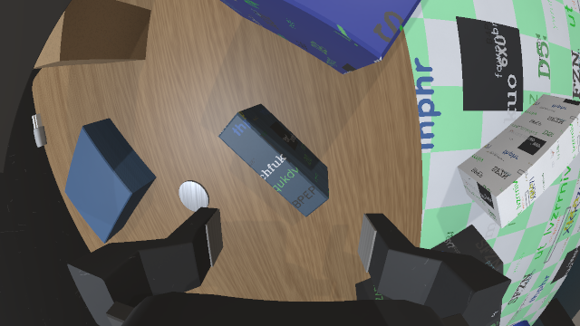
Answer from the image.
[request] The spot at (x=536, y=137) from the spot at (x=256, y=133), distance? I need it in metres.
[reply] 0.16
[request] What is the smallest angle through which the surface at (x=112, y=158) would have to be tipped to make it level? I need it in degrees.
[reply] 90
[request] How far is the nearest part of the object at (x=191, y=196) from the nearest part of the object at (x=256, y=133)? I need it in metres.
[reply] 0.05
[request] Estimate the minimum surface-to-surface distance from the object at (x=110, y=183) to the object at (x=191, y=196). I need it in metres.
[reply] 0.02
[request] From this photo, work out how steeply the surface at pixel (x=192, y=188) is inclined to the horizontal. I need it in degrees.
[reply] 0
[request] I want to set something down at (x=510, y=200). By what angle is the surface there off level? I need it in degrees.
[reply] 0
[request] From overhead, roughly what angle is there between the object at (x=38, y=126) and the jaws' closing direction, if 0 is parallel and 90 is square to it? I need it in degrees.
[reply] 84
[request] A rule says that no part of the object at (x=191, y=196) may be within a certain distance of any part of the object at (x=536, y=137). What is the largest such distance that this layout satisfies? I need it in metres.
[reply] 0.16
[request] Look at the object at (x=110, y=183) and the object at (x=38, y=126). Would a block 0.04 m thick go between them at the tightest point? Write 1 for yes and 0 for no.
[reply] 1
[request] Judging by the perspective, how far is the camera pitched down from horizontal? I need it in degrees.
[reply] 69
